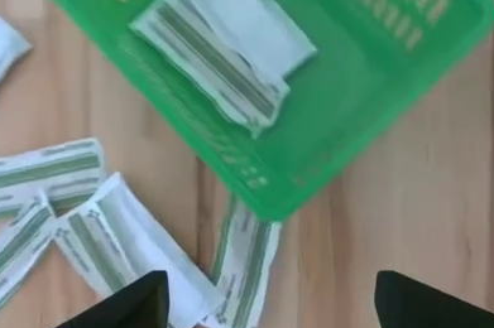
Operator: Looking at the photo, should the gripper move up or down to increase its distance from the green basket @ (x=392, y=35)?
Robot: down
Operator: To end up at the green basket @ (x=392, y=35), should the long white strip packet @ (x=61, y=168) be nudged left or right?
Robot: right
Operator: The long white strip packet won't move. To reach it, does the green basket @ (x=392, y=35) go up or down in the image?
Robot: down
